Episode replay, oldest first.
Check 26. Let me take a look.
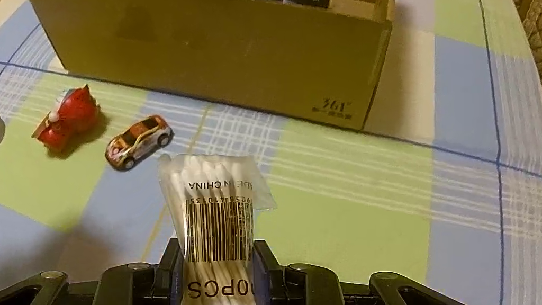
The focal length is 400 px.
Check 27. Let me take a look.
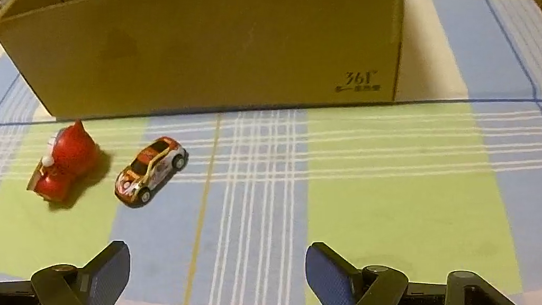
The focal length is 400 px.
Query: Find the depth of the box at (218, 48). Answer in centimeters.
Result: The depth is 29.0 cm.
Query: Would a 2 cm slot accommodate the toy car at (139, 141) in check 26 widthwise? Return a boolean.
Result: False
